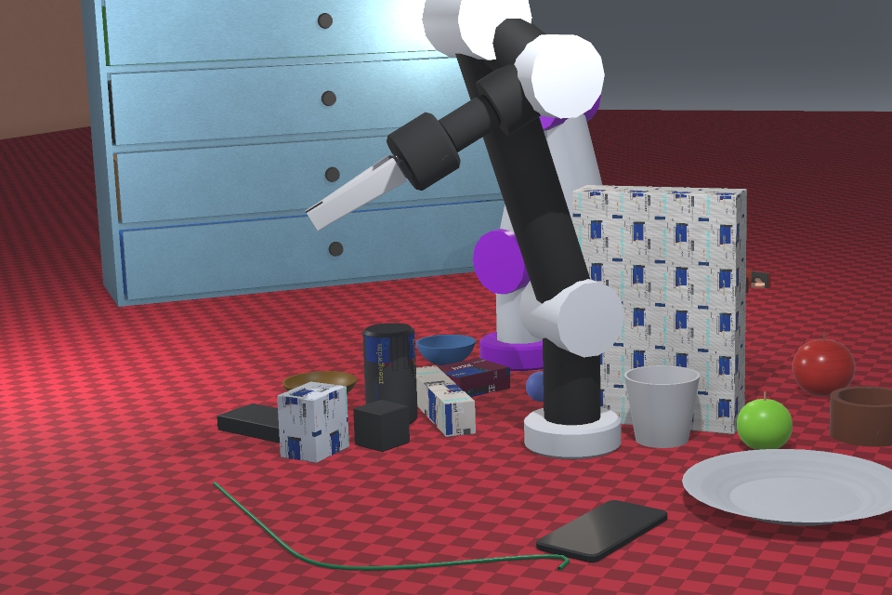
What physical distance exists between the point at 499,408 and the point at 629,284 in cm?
25.7

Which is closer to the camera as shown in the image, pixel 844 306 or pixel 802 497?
pixel 802 497

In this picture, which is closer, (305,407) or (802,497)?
(802,497)

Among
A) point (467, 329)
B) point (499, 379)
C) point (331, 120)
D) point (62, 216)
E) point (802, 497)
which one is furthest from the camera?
point (62, 216)

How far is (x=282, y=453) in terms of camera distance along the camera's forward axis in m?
1.760

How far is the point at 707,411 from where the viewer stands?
1.803m

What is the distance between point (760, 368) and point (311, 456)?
70.5cm

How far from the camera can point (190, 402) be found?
201.6 cm

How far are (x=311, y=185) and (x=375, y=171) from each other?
1.178 meters

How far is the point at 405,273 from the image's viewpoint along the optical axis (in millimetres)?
2827

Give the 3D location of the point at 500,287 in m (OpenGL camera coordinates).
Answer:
(0.078, 0.014, -2.115)

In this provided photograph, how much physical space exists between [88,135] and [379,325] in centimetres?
442.1

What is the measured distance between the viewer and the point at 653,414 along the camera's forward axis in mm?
1739

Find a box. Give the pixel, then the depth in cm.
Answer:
(445, 403), 181.5 cm

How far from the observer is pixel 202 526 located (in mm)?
1541

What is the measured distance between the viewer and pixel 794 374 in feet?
6.371

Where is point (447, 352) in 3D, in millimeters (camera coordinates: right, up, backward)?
(2, -80, -2140)

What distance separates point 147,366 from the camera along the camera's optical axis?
221.7cm
